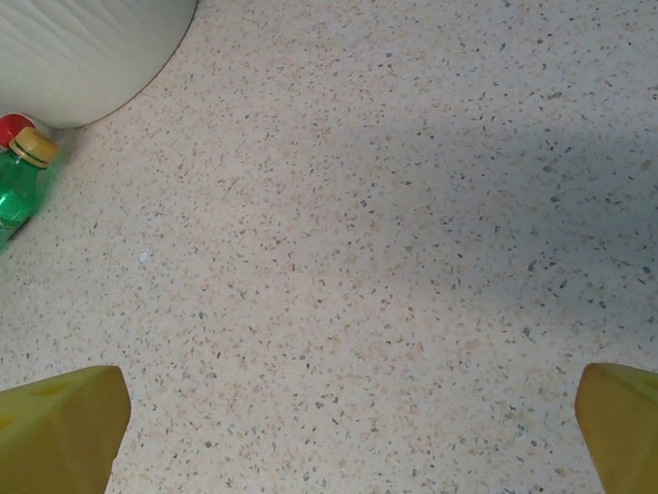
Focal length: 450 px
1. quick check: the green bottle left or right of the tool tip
left
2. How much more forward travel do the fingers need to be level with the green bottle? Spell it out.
twenty-six centimetres
